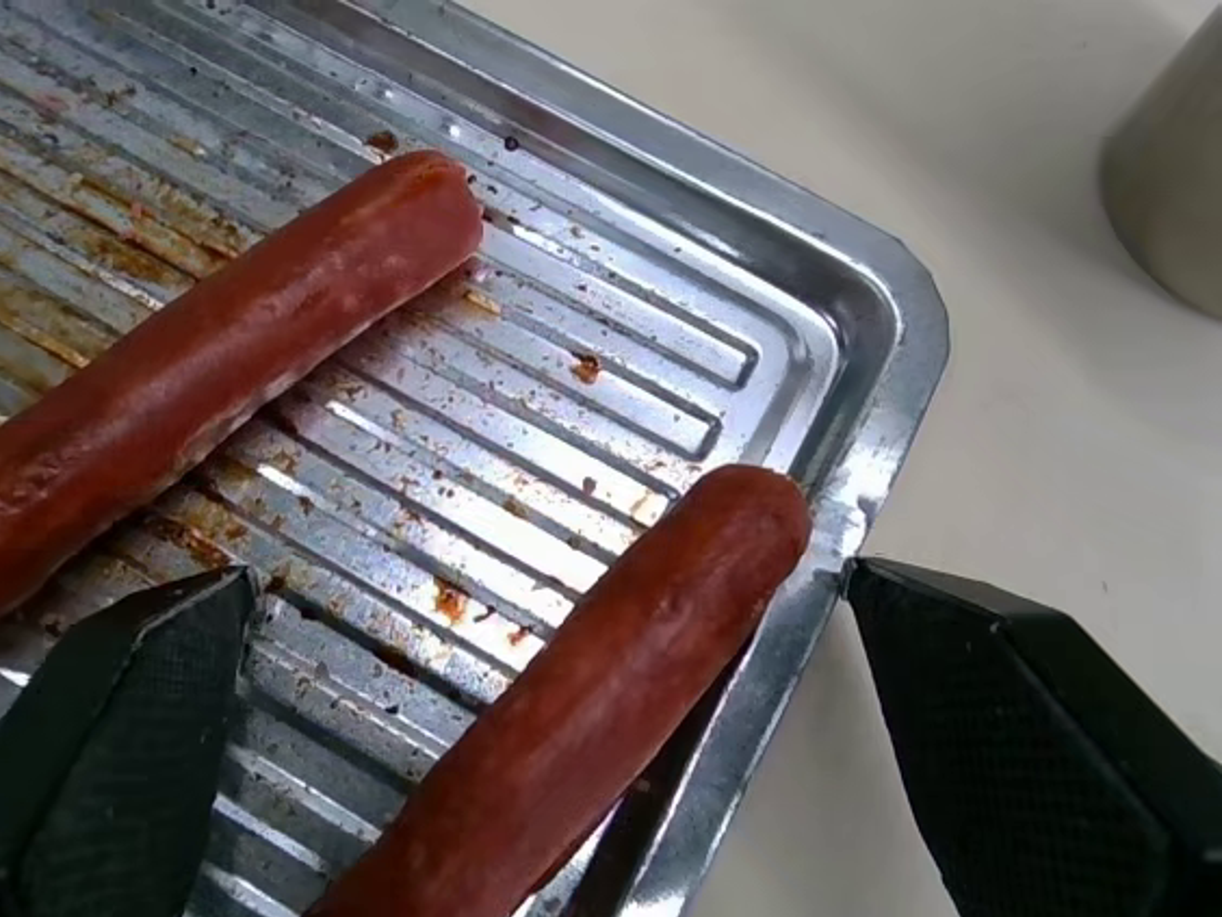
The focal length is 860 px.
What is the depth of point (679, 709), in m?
0.09
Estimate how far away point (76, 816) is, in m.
0.06
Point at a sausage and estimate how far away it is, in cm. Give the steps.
Pixel: (551, 761)
Edge pixels: (465, 732), (586, 837)
Apparent size = sqrt((586 - 465)**2 + (837 - 732)**2) = 160 px
True size ~ 1.6 cm
Distance = focal length * true size / apparent size = 860 * 1.6 / 160 = 8.6 cm
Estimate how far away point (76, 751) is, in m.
0.06
